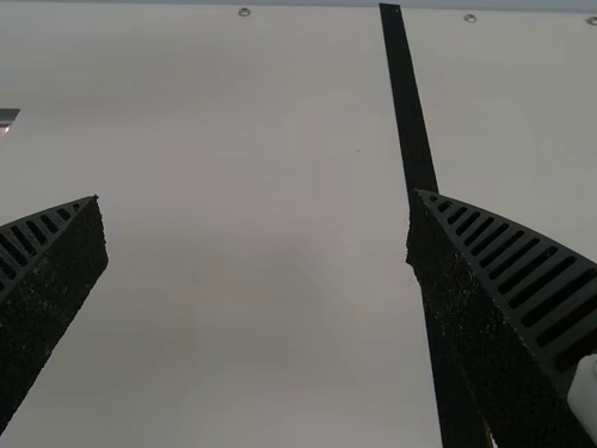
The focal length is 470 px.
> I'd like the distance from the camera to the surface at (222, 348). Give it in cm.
Around 29.3 cm
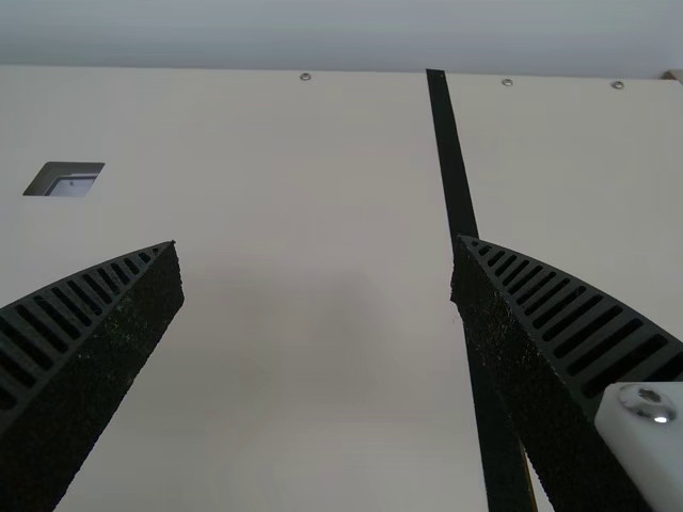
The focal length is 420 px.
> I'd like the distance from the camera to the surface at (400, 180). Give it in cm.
Around 41.9 cm
